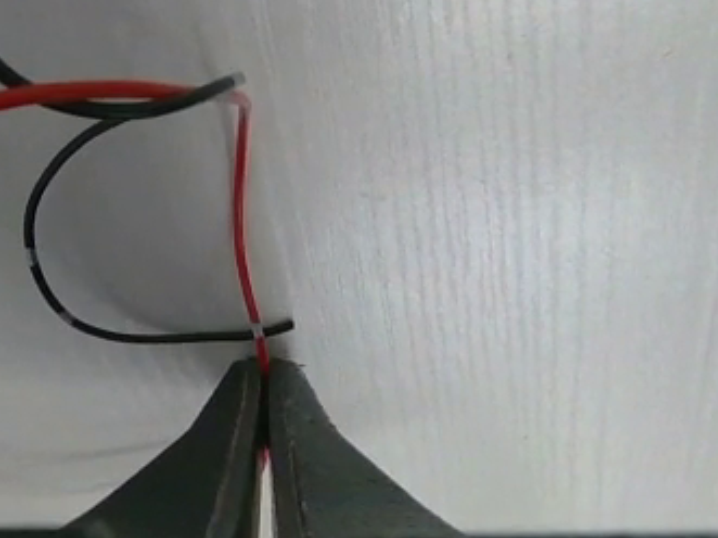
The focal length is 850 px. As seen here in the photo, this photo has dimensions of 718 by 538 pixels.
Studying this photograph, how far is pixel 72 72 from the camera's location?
0.349ft

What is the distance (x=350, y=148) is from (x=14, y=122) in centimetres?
4.6

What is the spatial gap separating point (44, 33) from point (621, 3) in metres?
0.072

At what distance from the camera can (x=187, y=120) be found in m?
0.113

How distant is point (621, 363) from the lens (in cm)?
15.3

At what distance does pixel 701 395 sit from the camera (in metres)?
0.161

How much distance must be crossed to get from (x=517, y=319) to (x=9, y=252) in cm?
8.2

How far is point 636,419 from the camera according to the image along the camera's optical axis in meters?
0.164

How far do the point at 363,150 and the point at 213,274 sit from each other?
0.031 meters

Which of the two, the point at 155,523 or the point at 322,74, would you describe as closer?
the point at 155,523

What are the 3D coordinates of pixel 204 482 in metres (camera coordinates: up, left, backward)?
(-0.023, 0.017, -0.088)

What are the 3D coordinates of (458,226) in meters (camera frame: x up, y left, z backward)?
(0.006, -0.014, -0.130)

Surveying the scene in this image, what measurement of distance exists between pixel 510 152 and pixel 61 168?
6.3cm

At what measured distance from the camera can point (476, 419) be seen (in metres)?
0.160

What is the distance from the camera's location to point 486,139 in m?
0.121

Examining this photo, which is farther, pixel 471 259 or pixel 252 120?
pixel 471 259

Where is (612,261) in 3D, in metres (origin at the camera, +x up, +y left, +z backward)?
(0.001, -0.039, -0.137)

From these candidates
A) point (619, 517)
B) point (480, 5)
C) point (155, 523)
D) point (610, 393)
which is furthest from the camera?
point (619, 517)

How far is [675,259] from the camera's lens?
13.8 centimetres

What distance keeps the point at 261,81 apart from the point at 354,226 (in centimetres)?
2.8

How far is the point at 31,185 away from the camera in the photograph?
0.381 ft

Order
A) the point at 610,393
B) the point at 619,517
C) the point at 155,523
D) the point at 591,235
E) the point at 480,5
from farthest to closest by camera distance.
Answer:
the point at 619,517, the point at 610,393, the point at 591,235, the point at 480,5, the point at 155,523

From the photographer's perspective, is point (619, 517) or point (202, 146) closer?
point (202, 146)
